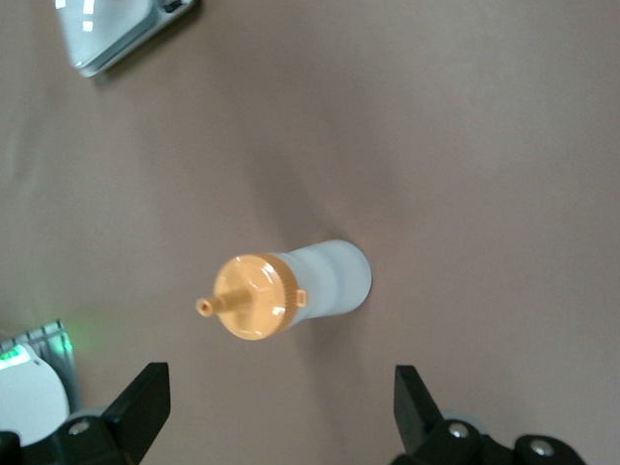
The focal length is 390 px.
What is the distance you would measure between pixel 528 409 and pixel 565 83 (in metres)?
0.26

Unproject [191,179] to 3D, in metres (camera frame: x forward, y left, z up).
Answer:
(0.459, 0.142, 0.064)

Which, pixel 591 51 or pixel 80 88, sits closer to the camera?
pixel 591 51

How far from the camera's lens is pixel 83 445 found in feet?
0.32

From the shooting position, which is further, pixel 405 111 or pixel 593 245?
pixel 405 111

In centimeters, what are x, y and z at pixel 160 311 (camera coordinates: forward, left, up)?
(47.7, 18.6, -9.8)

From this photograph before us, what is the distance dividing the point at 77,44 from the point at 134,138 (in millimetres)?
142

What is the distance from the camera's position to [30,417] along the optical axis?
50.1 centimetres

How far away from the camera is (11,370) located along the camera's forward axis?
1.763 ft

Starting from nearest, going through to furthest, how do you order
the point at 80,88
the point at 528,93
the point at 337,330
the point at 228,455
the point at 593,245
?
the point at 593,245
the point at 528,93
the point at 337,330
the point at 228,455
the point at 80,88

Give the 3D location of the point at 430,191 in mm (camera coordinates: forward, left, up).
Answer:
(343, -108, 37)

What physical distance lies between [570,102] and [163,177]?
428 millimetres

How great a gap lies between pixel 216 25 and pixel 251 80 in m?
0.09

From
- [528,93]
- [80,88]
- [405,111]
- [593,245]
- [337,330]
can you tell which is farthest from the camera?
[80,88]

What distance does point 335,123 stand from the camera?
0.38m

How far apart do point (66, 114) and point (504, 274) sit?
612 millimetres

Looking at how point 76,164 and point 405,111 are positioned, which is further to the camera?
point 76,164

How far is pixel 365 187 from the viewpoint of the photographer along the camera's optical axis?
36.9 cm

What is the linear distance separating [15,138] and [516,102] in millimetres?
714

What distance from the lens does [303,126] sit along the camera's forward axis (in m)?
0.40

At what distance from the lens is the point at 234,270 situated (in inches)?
9.64

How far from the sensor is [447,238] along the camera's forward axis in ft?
1.10

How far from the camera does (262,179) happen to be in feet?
1.37
